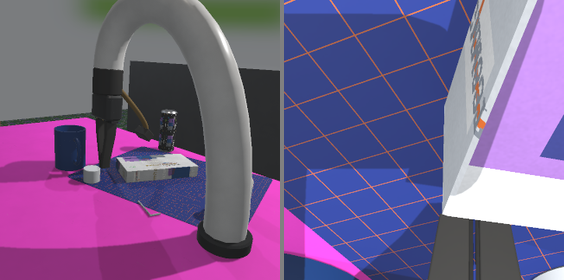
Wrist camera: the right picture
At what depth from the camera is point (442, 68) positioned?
0.331 ft

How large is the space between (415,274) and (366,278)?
18 mm

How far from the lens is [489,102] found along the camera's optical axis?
0.220 ft

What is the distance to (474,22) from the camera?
3.46 inches

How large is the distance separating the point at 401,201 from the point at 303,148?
0.104ft

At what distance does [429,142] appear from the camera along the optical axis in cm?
11.8

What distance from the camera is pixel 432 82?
104 millimetres

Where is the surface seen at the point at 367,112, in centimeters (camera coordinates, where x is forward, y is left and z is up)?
(11.1, 1.3, 0.6)

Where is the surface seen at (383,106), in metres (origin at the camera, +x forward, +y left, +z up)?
(0.110, 0.009, 0.007)

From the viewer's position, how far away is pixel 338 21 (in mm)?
94

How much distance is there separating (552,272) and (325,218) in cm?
7.8

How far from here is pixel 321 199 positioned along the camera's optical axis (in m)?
0.137

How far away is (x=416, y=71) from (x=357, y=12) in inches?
0.69

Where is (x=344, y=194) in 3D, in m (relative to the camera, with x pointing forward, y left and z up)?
(0.135, 0.022, -0.015)

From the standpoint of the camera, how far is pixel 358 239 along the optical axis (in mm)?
152

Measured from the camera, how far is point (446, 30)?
3.70 inches
